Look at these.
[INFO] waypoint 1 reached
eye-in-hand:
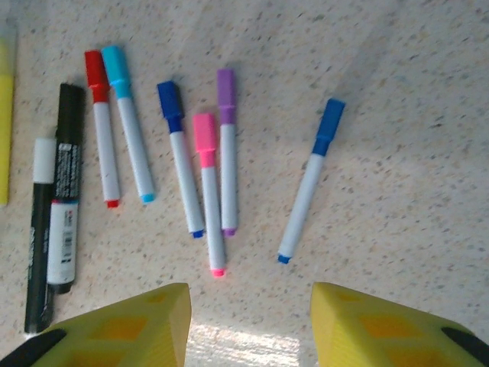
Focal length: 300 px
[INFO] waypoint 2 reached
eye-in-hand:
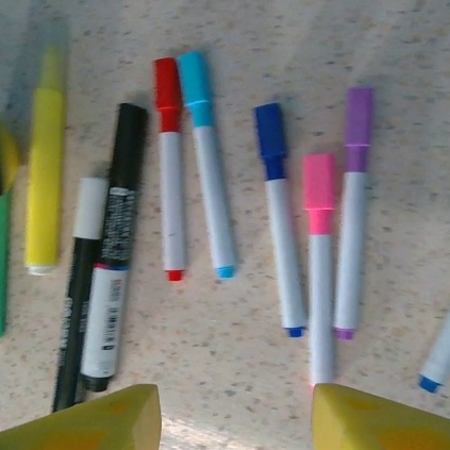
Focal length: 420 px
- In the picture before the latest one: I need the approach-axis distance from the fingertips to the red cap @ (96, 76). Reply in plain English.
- 14.3 centimeters or so.
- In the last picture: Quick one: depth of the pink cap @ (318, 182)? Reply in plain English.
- It's roughly 18.0 centimeters from the lens.
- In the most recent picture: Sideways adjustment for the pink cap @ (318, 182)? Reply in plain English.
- Close to 3.7 centimeters right.
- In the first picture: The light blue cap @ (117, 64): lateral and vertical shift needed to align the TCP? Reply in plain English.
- Adjust 8.7 centimeters left and 5.8 centimeters up.
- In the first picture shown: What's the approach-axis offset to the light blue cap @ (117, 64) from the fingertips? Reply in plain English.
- Looks like 14.4 centimeters.
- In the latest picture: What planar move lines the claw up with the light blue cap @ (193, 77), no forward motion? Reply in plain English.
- Just 1.9 centimeters left and 5.9 centimeters up.
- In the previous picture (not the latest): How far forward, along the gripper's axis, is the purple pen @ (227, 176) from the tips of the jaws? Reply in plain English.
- 10.9 centimeters along the approach axis.
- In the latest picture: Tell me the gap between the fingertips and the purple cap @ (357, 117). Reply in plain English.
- About 13.1 centimeters.
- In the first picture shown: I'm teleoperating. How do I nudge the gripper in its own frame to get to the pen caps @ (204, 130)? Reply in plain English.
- 2.9 centimeters left, 1.9 centimeters up and 12.1 centimeters forward, relative to the hand.
